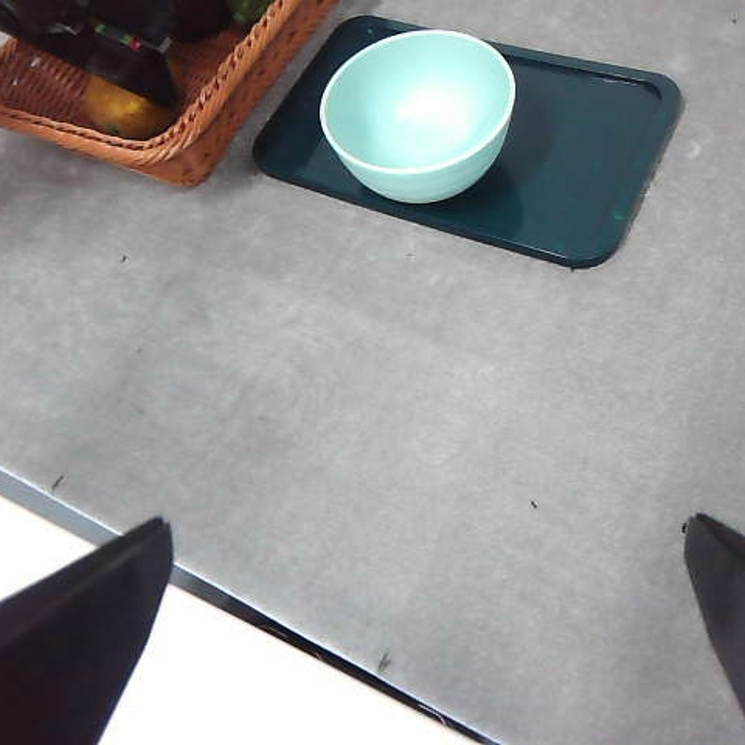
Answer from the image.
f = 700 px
Q1. How far laterally do the gripper fingers have to travel to be aligned with the bowl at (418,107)?
A1. left 0.3 inches

Q2. What's the image-vertical offset of the bowl from the gripper's line in the wrist camera?
A2. up 2.6 inches

Q3. Tell me the along-axis distance from the gripper's tips to the bowl.
A3. about 16.1 inches

